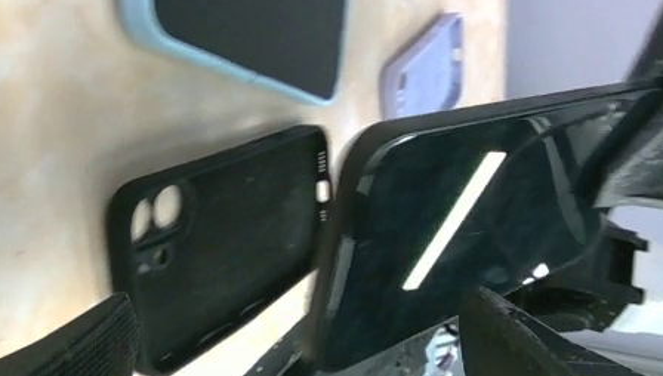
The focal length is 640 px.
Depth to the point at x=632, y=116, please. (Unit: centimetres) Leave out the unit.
22.7
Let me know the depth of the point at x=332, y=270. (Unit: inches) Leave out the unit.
6.1
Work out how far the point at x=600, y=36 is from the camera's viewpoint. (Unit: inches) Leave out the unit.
30.0
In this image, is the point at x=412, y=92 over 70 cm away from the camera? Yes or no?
no
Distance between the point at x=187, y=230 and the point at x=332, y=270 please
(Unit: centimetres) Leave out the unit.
10.9
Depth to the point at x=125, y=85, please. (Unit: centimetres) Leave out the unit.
21.8
